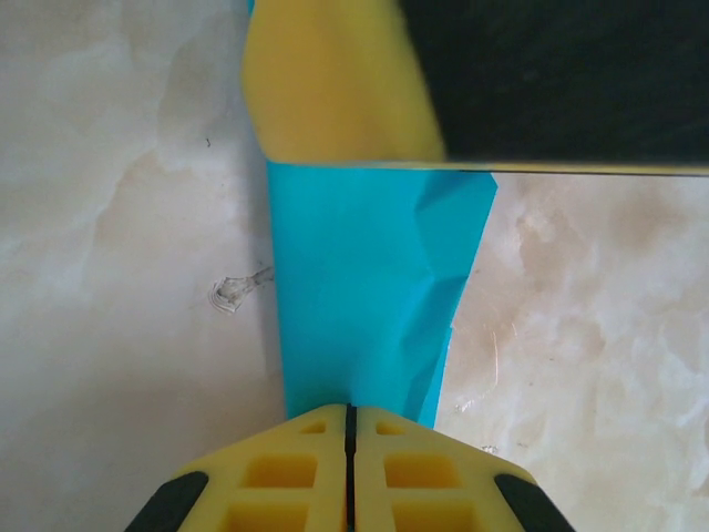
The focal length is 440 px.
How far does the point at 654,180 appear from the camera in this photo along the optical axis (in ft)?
0.422

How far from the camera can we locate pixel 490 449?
10.8 centimetres

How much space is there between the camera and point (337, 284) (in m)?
0.095

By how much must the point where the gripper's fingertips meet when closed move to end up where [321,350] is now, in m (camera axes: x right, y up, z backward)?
(-0.006, 0.017, 0.000)

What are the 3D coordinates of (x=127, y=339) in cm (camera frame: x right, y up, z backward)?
(-4.1, -1.3, -8.2)

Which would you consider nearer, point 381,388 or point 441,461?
point 441,461

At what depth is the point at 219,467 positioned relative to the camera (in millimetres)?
66

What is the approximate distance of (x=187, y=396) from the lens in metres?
0.085

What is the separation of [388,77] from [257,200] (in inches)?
2.15

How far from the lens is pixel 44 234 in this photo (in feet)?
0.253

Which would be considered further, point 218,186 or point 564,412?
point 564,412

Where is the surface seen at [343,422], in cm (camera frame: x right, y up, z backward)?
(-0.1, -2.9, -8.1)

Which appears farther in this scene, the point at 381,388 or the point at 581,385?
the point at 581,385

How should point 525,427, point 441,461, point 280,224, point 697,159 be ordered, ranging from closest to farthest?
point 697,159 < point 441,461 < point 280,224 < point 525,427

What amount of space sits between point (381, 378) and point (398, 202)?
0.131 ft

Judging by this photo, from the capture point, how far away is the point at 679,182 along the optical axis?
13.2cm

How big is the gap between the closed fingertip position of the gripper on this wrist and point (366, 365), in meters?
0.014

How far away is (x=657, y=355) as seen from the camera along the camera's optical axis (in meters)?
0.129

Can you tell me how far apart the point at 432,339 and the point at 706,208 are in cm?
10.6

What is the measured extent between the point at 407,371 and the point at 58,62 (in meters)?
0.093

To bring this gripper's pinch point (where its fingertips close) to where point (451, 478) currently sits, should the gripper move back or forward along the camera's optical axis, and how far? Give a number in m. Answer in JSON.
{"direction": "back", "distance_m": 0.026}

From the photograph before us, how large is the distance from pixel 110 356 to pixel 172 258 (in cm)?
2.1

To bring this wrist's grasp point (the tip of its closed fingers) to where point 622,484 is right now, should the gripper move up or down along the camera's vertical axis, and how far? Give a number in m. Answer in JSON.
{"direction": "down", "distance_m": 0.027}

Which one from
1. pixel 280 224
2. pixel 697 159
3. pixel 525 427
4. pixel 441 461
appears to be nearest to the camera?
pixel 697 159

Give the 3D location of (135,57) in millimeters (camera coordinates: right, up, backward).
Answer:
(-40, 41, -82)

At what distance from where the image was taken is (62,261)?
78 millimetres
